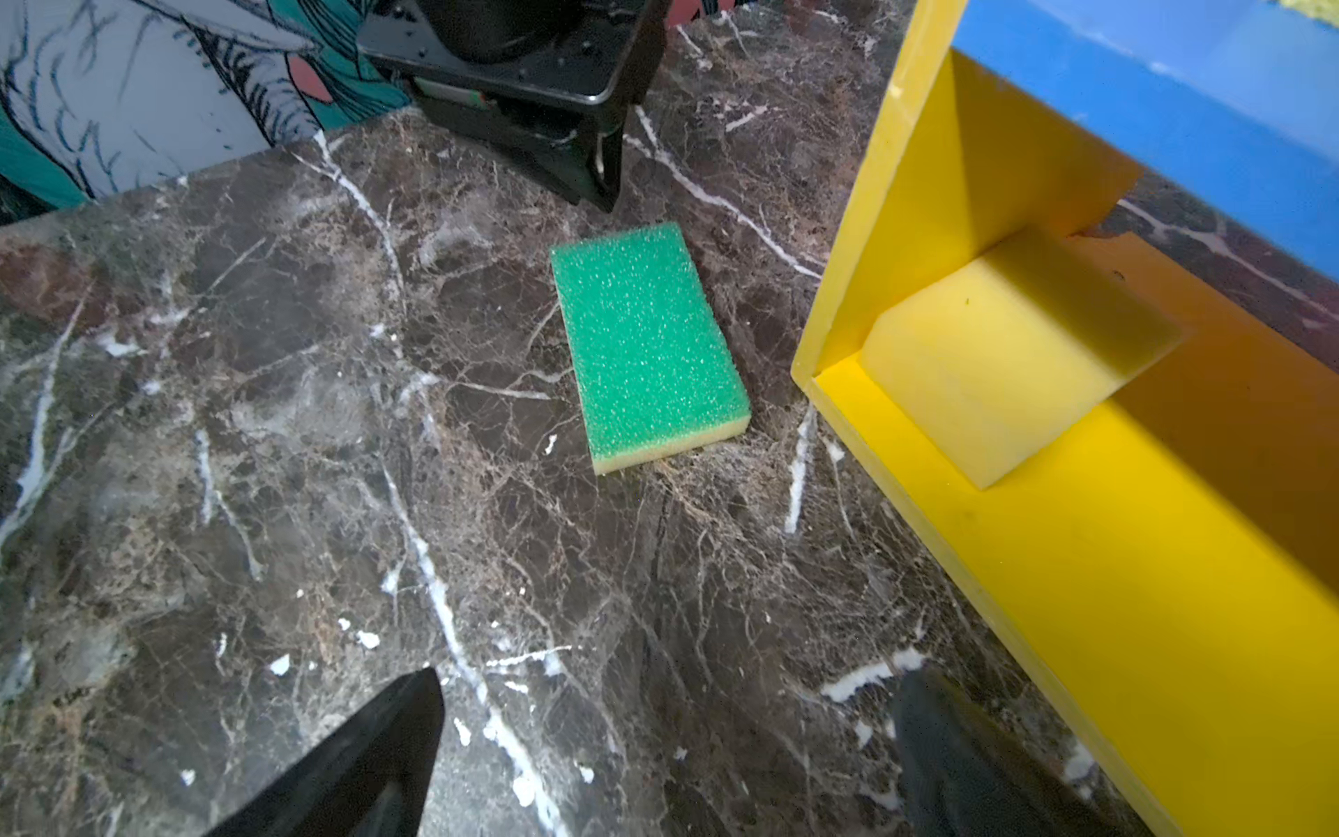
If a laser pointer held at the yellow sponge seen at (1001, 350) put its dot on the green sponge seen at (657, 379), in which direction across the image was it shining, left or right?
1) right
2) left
2
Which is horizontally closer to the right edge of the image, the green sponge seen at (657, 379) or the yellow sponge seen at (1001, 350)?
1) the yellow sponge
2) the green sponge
1
